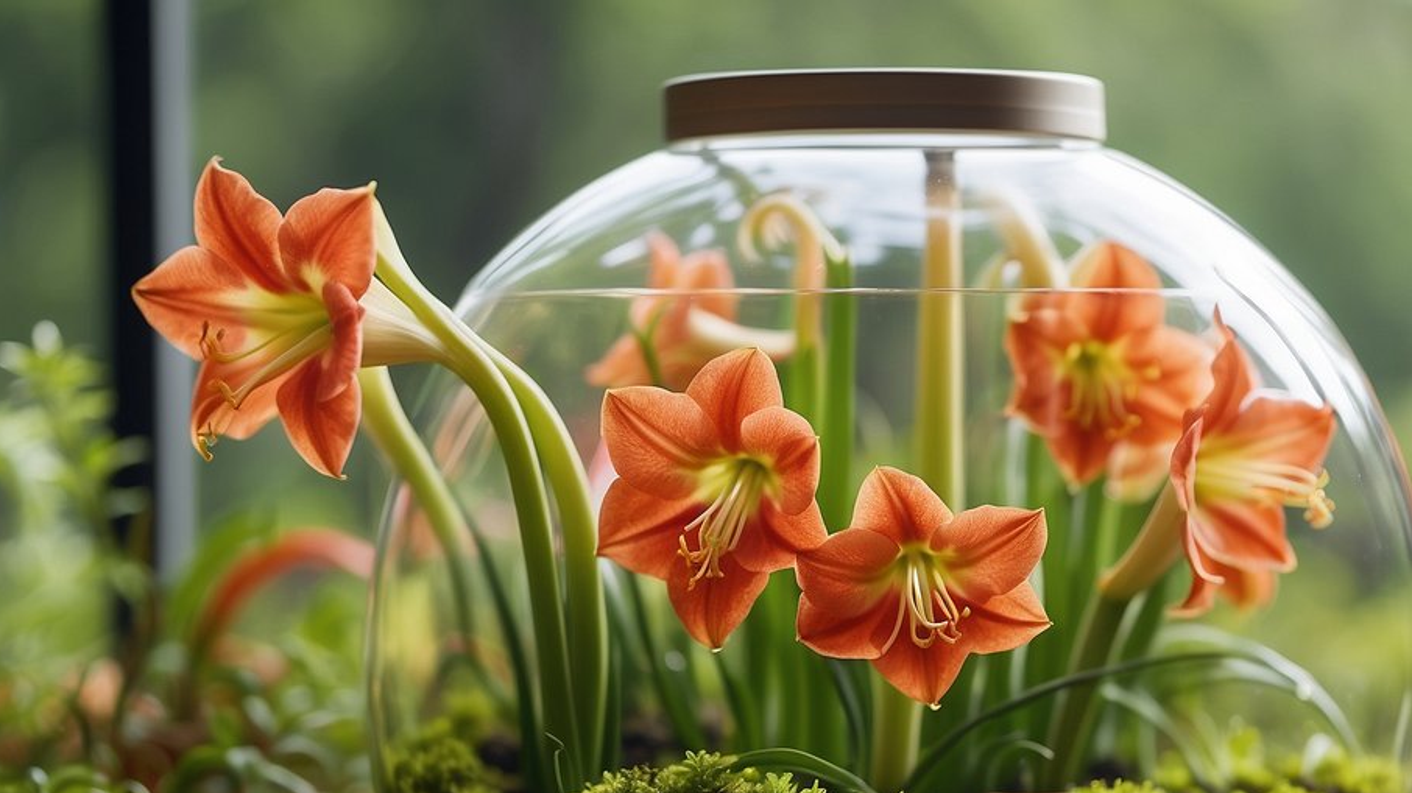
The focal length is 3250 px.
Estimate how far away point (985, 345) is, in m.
1.108
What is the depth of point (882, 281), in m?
1.098
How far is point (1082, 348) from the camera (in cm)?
109.1
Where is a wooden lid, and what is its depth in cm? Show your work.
Pixel: (887, 103)
Endpoints: (664, 98), (1102, 103)
Size in the image = √((1102 − 664)² + (103 − 98)²) = 438 px
True size ≈ 14.4 cm
Depth = focal length × true size ÷ size in the image = 3250 × 14.4 ÷ 438 = 106.8 cm
